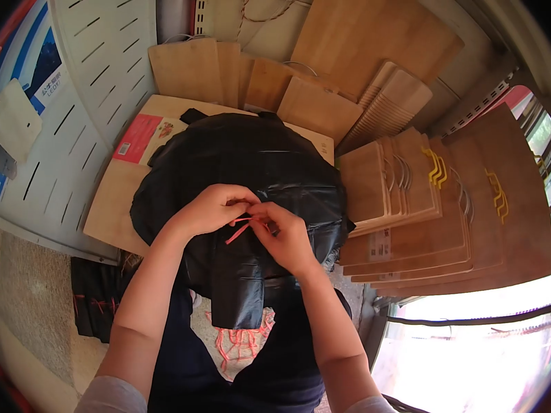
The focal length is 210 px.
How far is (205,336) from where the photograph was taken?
70.5cm

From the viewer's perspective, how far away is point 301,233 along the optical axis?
0.313m

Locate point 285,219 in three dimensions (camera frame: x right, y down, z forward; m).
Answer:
(0.014, 0.019, 0.308)

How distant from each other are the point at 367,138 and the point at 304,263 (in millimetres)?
637

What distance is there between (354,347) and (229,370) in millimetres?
658

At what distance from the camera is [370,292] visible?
0.929 metres

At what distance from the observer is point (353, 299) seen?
90.8cm

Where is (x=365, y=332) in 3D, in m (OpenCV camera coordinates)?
(0.461, 0.643, 0.867)

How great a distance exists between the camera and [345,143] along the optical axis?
796 millimetres

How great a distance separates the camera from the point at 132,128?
51.9 centimetres

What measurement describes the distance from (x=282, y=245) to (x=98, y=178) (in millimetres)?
575

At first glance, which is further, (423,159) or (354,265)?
(354,265)

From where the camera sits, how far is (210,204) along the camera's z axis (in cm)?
29.2

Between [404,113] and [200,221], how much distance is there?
0.720 meters

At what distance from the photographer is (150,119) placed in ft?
1.787

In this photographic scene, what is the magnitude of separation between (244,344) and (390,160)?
0.867 metres

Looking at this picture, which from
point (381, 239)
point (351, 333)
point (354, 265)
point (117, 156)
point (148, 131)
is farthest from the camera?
point (354, 265)

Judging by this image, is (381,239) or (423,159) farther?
(381,239)

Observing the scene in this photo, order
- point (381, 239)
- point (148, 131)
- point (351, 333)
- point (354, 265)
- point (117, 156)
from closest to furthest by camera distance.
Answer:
point (351, 333), point (117, 156), point (148, 131), point (381, 239), point (354, 265)

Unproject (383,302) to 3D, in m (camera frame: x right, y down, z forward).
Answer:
(0.564, 0.502, 0.922)

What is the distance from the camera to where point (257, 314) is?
12.47 inches

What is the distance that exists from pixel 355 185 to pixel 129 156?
2.192 feet
